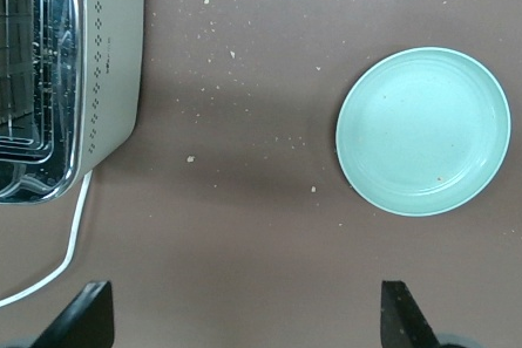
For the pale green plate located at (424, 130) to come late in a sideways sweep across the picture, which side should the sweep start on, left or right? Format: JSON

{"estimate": "left"}

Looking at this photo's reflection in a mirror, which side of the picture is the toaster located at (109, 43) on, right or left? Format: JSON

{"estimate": "right"}

